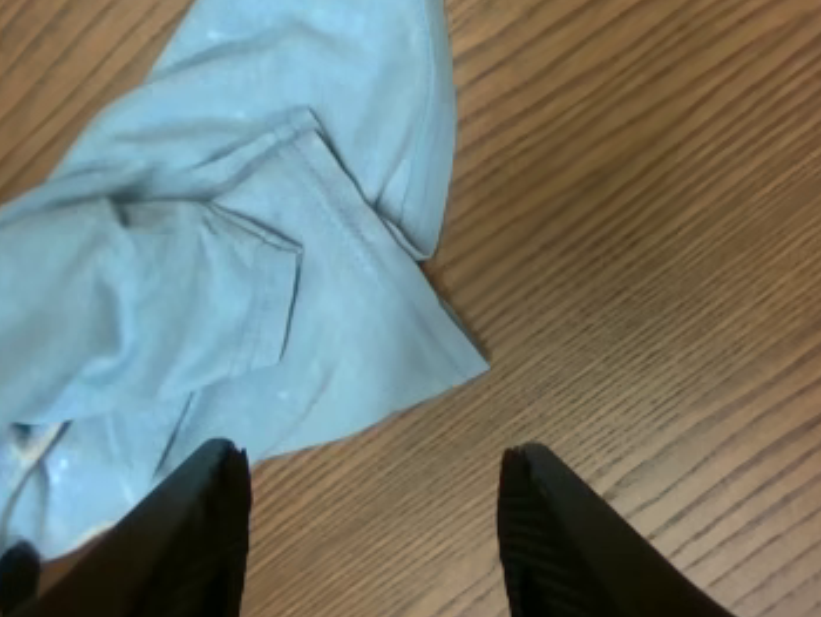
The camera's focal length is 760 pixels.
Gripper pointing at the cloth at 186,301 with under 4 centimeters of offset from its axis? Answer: No.
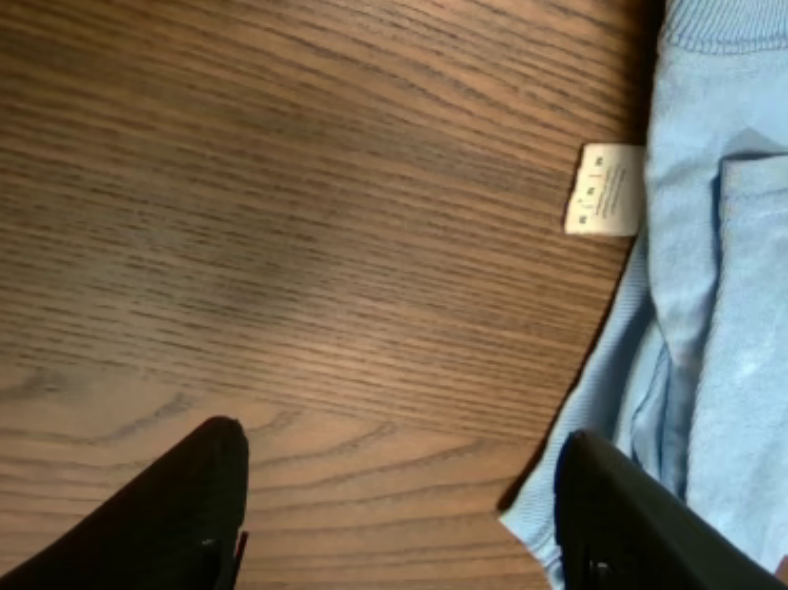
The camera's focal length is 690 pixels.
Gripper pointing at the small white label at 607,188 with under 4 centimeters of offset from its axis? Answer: No.
